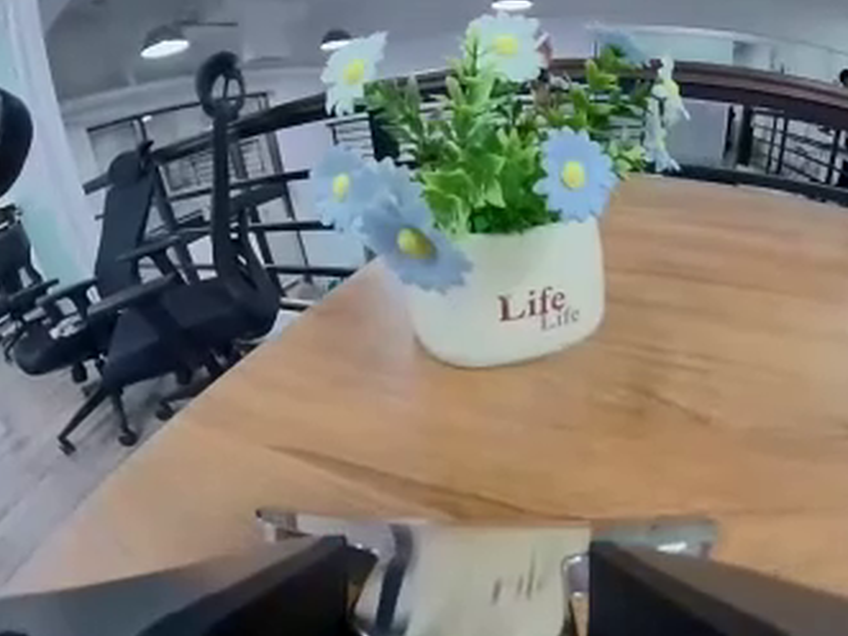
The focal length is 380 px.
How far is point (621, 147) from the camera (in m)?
0.167
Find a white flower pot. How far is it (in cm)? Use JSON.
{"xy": [534, 291], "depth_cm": 19.7}
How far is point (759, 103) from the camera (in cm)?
60.2
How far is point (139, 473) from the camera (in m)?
0.171
